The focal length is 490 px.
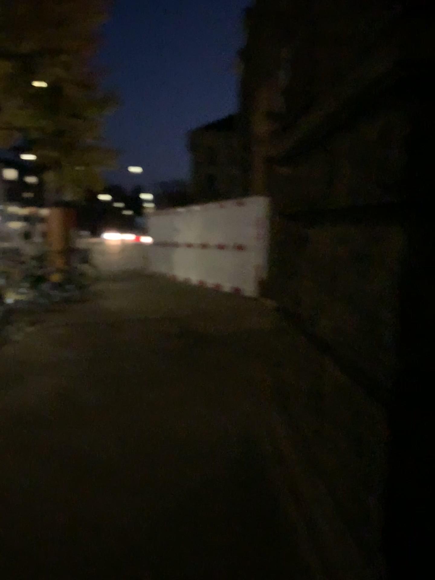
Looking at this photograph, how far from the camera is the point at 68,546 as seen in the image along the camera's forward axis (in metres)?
2.09

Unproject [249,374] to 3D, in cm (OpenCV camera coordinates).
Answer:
(31, 87, 473)

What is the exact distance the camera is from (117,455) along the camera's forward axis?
2.94m

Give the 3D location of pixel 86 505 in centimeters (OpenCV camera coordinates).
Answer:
(-64, 109, 240)

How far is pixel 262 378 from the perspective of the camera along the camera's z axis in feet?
14.9

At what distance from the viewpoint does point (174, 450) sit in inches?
119

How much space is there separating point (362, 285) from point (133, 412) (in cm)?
255

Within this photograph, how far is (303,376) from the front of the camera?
2.38 m

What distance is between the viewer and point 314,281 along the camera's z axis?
216 cm

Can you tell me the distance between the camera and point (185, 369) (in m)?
4.88

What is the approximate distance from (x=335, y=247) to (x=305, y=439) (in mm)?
990

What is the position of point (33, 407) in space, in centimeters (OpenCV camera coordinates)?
(-141, 96, 378)

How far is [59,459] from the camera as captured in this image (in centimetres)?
289

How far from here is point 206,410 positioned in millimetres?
3729
